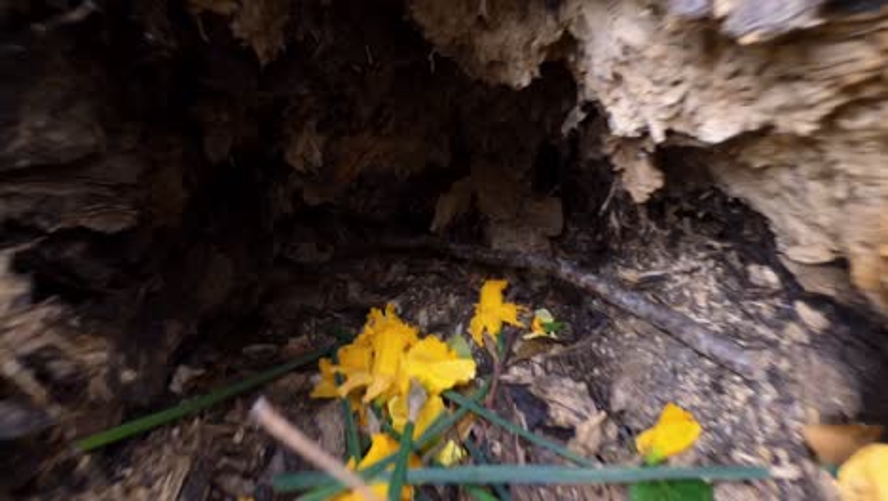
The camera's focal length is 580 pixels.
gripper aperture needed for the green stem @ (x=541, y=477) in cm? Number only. 0.6
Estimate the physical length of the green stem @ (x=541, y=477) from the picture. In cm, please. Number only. 18.7
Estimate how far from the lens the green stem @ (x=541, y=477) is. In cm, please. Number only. 21.5
